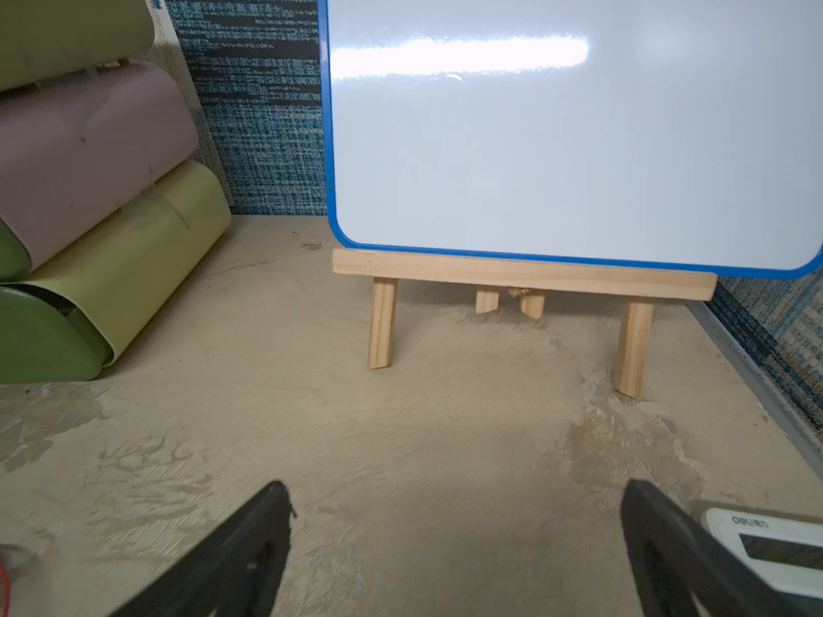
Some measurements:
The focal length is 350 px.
### The calculator doesn't move. Which way, right or left, does the whiteboard near (600,133) need to travel in the image to reach it?
[a] left
[b] right
b

### For the whiteboard near (600,133) to reach the calculator, which vertical direction in the image does it need to move?
[a] up
[b] down
b

### If the gripper moves 8.1 centimeters forward, will its fingertips overshoot the calculator?
[a] No
[b] Yes
b

